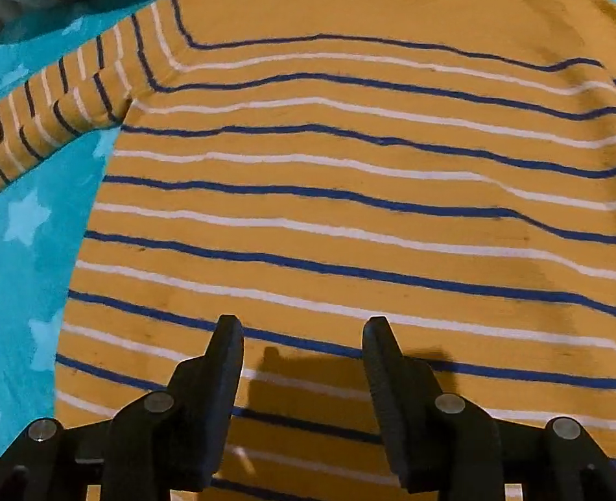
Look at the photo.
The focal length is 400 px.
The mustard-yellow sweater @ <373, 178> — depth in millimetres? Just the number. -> 214
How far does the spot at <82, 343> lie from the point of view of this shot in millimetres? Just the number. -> 207
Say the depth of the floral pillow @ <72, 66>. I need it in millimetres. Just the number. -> not in frame
